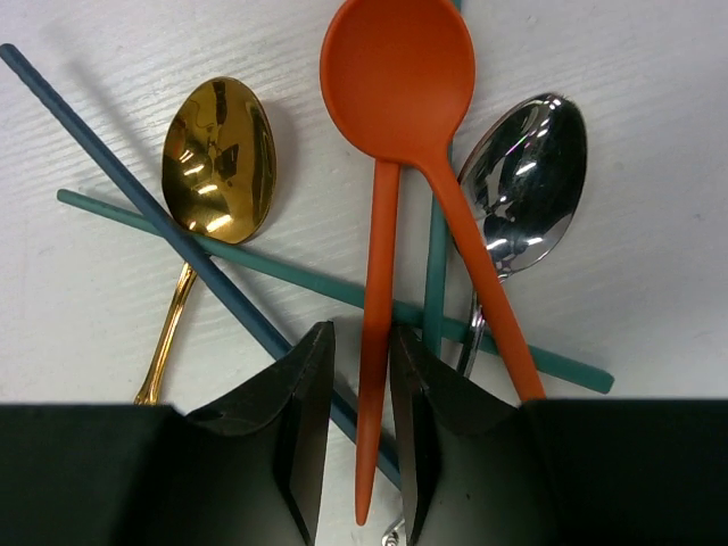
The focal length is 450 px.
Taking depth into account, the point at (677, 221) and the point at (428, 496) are 130 millimeters apart.
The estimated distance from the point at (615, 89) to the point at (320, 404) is 125 millimeters.
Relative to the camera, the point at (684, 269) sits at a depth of 143 millimeters.
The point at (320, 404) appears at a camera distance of 112 millimeters.
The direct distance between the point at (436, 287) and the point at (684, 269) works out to 81 millimeters.
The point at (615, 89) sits 132 millimeters from the camera.
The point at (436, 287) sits 140 millimeters from the camera.
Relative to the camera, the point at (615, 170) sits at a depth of 137 millimeters.
